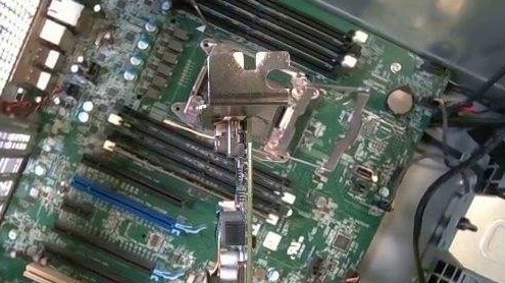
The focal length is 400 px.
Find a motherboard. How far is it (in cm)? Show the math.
Location: (108, 236)
Edges: (44, 100), (369, 244)
Size in pixels = sqrt((369 - 44)**2 + (244 - 100)**2) = 355 px
True size ~ 28.9 cm
Distance from the camera = focal length * true size / size in pixels = 400 * 28.9 / 355 = 32.6 cm
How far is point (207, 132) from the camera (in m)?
0.321
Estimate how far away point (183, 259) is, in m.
0.332
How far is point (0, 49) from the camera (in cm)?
26.1
